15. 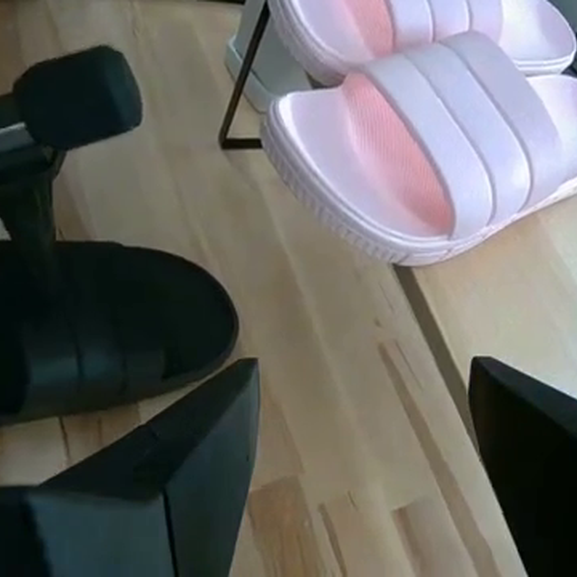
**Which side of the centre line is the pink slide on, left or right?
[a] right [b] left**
a

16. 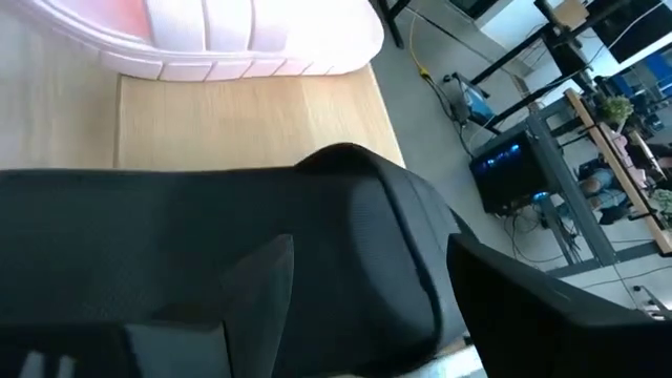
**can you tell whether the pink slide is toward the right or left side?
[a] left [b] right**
a

